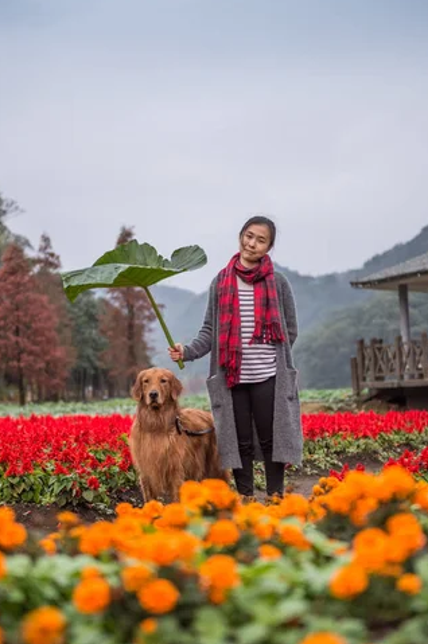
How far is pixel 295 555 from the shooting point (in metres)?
2.70

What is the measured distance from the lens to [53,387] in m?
40.9

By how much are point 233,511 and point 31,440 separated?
224 inches

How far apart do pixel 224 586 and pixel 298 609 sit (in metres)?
0.20

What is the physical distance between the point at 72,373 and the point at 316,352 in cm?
2279

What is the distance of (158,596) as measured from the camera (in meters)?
2.04

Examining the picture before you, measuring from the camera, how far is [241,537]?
283cm

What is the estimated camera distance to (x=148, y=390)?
608cm

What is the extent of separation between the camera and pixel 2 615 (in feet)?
7.65

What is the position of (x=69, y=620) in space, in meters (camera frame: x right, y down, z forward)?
(-0.40, 0.82, 2.28)

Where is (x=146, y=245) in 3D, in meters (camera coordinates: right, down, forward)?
(-0.52, -0.59, 6.37)

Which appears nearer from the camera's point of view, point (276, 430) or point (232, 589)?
point (232, 589)

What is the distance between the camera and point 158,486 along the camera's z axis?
6193 millimetres

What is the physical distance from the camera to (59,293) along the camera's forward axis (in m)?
44.5

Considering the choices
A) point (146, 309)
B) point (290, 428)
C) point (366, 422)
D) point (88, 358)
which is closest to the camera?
point (290, 428)

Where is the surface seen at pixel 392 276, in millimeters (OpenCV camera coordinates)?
(5530, -1418, 25867)

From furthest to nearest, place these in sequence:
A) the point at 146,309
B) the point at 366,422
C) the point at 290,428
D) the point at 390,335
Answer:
the point at 390,335 → the point at 146,309 → the point at 366,422 → the point at 290,428

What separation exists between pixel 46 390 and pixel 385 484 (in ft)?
158

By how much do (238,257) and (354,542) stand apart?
11.6 feet

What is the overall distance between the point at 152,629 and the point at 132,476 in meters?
6.11

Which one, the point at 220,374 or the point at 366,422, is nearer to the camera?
the point at 220,374

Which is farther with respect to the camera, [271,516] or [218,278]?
[218,278]

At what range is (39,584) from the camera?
2422 mm
